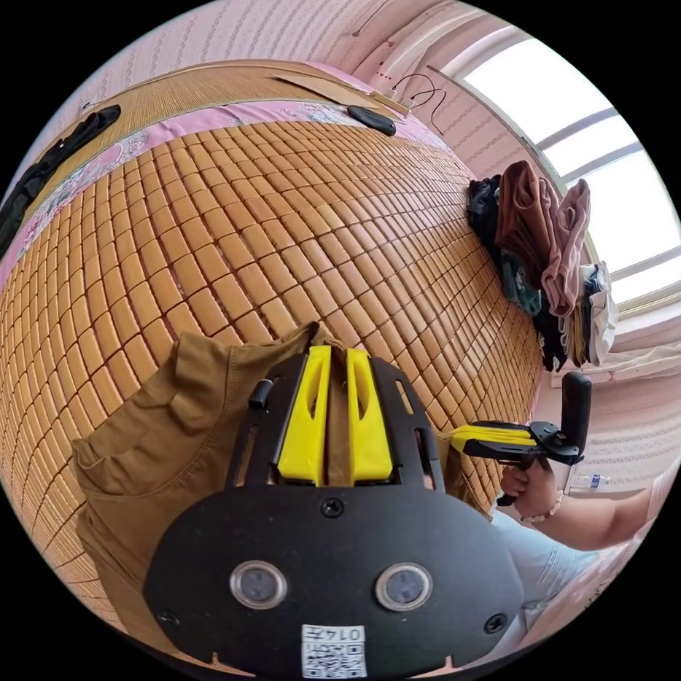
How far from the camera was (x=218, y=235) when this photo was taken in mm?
170

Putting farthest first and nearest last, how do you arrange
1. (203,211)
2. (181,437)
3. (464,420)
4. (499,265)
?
(499,265)
(464,420)
(203,211)
(181,437)

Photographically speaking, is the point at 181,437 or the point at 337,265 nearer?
the point at 181,437

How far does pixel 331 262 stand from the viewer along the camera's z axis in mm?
217

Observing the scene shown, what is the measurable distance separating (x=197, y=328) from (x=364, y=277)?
18.0 centimetres

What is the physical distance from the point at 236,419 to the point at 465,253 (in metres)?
0.47

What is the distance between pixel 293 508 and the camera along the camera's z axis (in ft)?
0.14

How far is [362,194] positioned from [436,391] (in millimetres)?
302

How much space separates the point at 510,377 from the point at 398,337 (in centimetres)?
34.1

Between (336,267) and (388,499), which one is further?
(336,267)

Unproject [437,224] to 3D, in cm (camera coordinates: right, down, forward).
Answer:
(19.0, -22.7, 34.0)

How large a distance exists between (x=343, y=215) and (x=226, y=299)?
18.1 centimetres

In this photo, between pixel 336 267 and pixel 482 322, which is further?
pixel 482 322

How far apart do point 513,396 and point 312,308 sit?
46.8 cm

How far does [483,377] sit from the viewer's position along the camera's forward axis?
301 millimetres

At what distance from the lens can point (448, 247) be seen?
334 millimetres

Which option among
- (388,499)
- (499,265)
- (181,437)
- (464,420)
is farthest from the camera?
(499,265)

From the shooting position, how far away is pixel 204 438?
130 millimetres

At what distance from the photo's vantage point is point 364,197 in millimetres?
266

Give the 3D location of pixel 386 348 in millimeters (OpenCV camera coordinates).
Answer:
(51, 8, 225)

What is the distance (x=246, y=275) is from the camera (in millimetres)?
175

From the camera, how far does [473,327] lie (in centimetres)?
31.9

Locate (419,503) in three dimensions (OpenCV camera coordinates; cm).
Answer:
(2.2, 4.5, 4.4)
